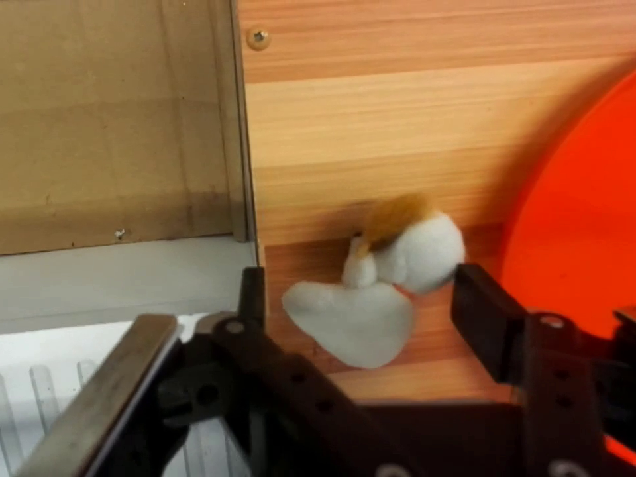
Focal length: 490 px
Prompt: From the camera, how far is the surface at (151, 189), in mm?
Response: Around 276 mm.

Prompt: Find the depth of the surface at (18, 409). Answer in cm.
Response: Around 20.0 cm.

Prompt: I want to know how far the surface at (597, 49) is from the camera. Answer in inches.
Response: Around 7.4 in.

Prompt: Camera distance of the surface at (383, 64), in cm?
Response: Around 17.8 cm.

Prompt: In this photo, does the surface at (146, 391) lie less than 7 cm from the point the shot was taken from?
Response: Nope.

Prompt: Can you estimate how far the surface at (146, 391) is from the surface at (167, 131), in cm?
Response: Around 20.1 cm.

